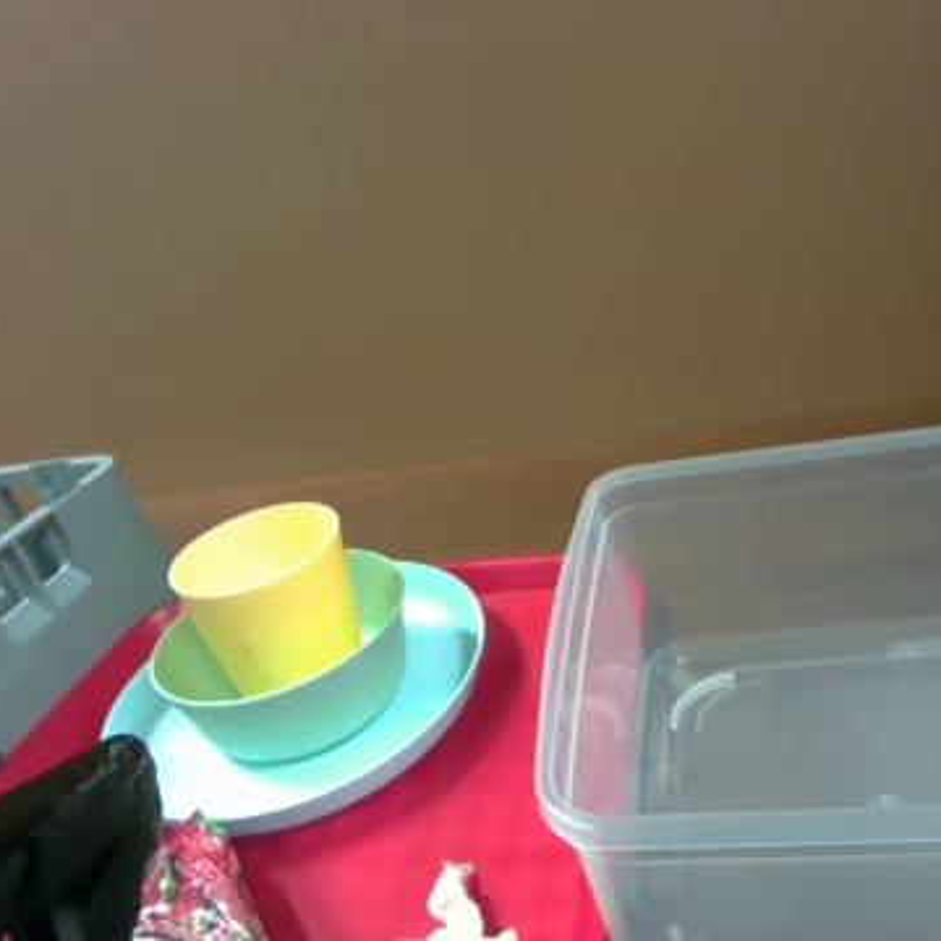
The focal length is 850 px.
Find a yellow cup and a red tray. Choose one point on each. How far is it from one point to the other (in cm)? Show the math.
Yellow cup: at (262, 576), depth ≈ 35.5 cm
Red tray: at (343, 871), depth ≈ 31.7 cm
Difference in the image plane ≈ 11.5 cm
Depth difference = 35.5 - 31.7 = 3.8 cm
Straight-line distance = √(difference in the image plane² + depth difference²) = √(11.5² + 3.8²) = 12.1 cm
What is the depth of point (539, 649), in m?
0.418
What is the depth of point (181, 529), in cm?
65.2
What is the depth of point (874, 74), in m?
0.505
